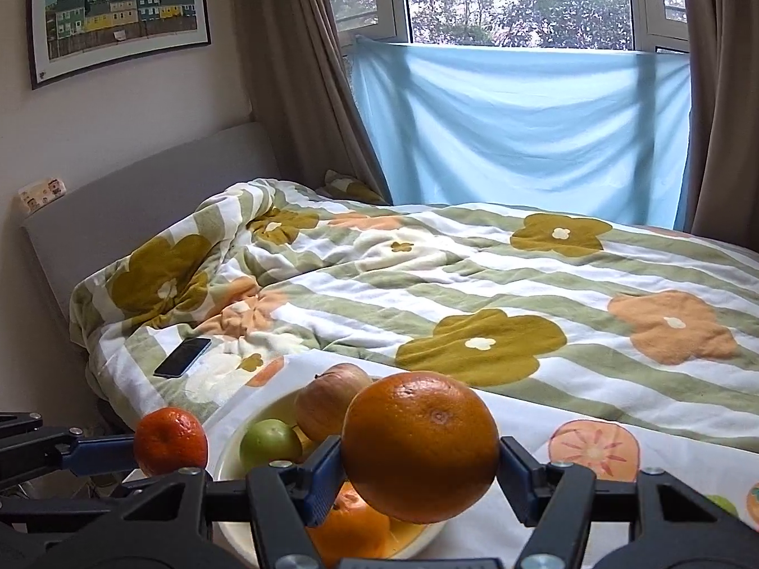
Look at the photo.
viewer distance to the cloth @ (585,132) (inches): 50
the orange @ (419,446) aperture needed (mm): 48
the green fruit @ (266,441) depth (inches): 12
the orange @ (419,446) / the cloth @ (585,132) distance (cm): 151
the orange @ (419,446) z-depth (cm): 12
